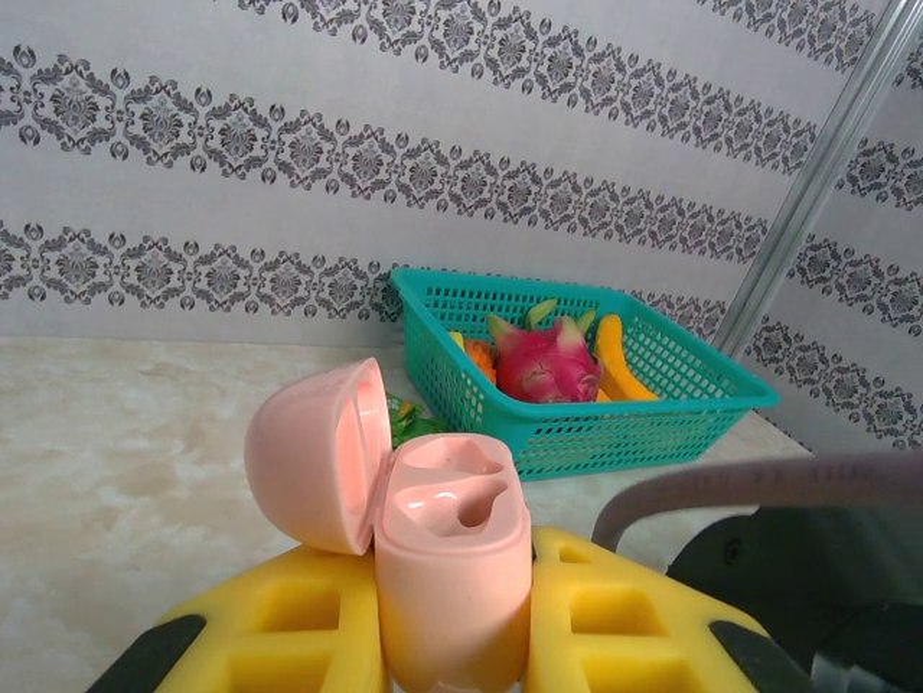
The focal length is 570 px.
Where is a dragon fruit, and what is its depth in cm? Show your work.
Pixel: (545, 367)
Endpoints: (498, 358), (592, 358)
Span in the image = 592 - 498 = 94 px
Actual span: about 9.1 cm
Depth = focal length * actual span / span in the image = 570 * 9.1 / 94 = 55.2 cm
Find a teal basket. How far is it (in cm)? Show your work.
Pixel: (645, 432)
Endpoints: (407, 368), (775, 404)
Span in the image = sqrt((775 - 407)^2 + (404 - 368)^2) = 370 px
Actual span: about 36.8 cm
Depth = focal length * actual span / span in the image = 570 * 36.8 / 370 = 56.7 cm
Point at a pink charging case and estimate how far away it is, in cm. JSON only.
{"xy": [440, 504], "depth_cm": 7.9}
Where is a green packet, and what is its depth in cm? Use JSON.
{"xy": [408, 422], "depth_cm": 52.3}
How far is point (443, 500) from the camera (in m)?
0.079
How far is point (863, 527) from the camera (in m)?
0.101
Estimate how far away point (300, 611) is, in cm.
7.1
